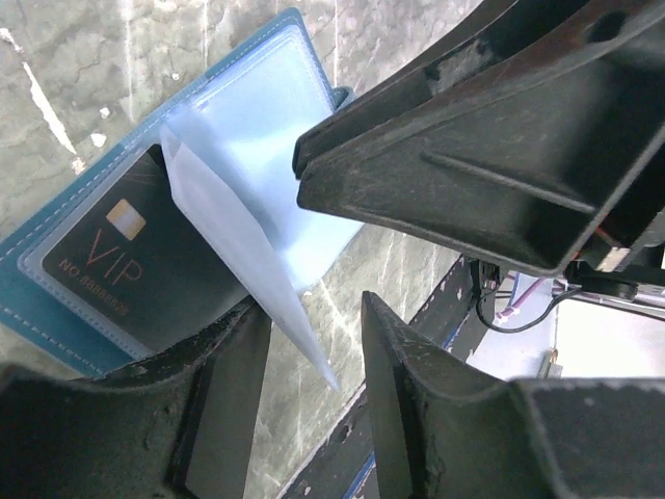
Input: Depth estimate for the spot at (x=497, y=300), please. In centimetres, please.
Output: Roughly 46.3 centimetres
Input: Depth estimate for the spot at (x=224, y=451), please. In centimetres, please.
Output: Roughly 9.0 centimetres
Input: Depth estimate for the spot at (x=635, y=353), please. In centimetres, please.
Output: Roughly 90.9 centimetres
